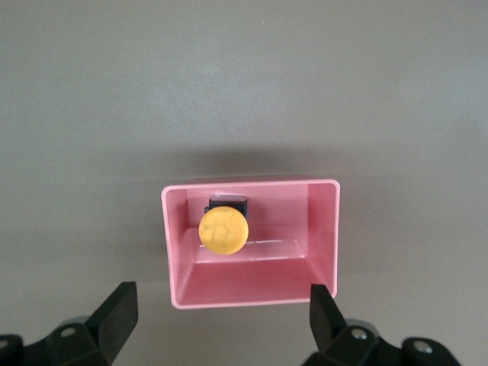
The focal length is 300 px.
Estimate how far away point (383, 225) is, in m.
0.32
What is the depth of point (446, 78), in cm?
29.8
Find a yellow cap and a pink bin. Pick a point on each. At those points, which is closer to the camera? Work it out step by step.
Yellow cap: pixel (224, 228), depth ≈ 22.9 cm
Pink bin: pixel (288, 253), depth ≈ 32.3 cm
Comparison: 22.9 < 32.3
Closer to the camera: yellow cap
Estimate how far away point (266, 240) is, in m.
0.32
